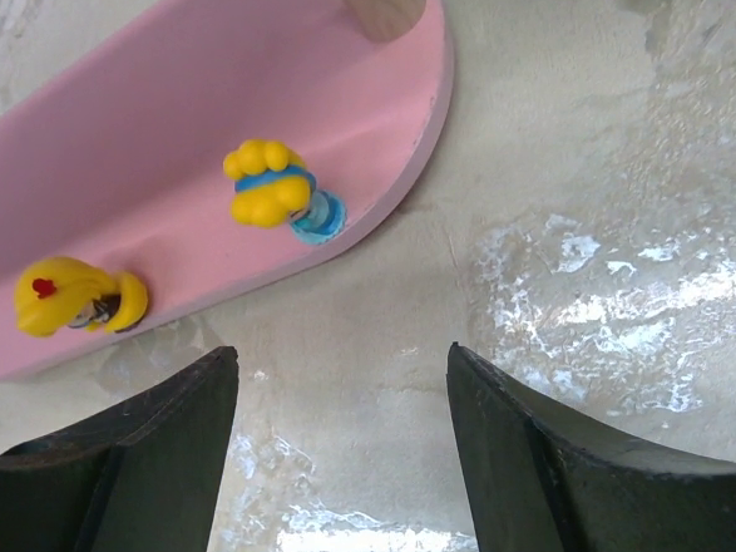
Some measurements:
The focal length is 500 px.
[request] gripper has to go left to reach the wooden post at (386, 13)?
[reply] No
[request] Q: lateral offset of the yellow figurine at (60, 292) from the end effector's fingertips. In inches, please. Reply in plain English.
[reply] I need to move sideways to line up with the yellow figurine at (60, 292), and the move is 4.6in to the left.
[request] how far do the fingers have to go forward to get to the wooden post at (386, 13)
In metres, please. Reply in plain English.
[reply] The axial distance from the jaws to the wooden post at (386, 13) is 0.125m.
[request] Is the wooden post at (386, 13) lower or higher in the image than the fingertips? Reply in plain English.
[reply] The wooden post at (386, 13) is higher in the image.
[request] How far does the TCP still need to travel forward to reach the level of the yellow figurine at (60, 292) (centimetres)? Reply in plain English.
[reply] To be level with the yellow figurine at (60, 292), the gripper must still advance 5.0cm.
